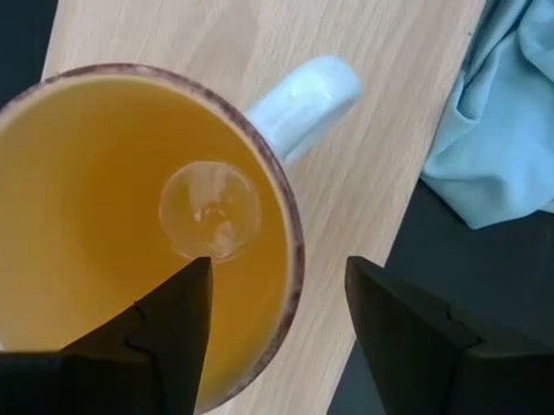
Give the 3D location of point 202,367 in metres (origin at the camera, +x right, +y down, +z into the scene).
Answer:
(-0.020, 0.043, 0.098)

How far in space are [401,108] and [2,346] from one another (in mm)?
178

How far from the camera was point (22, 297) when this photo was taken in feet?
0.324

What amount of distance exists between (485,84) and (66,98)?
177 millimetres

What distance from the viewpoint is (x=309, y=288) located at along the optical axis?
193 mm

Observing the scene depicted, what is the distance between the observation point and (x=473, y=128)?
187mm

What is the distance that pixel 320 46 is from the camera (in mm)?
182

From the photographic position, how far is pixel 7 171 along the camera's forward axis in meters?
0.092

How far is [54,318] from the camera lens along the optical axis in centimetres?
10.4

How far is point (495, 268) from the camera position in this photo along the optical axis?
0.729 feet

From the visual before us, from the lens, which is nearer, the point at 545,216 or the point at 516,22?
the point at 516,22

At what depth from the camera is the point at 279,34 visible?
7.20 inches

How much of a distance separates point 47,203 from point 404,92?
15.8 centimetres

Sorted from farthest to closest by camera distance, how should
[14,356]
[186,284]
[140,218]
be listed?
[140,218] > [186,284] > [14,356]

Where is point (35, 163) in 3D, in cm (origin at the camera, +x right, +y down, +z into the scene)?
(-6.7, -1.2, 9.8)

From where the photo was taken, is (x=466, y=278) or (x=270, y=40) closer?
(x=270, y=40)

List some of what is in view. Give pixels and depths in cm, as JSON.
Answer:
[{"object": "orange mug", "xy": [122, 219], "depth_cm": 14.3}]

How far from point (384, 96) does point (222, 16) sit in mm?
89
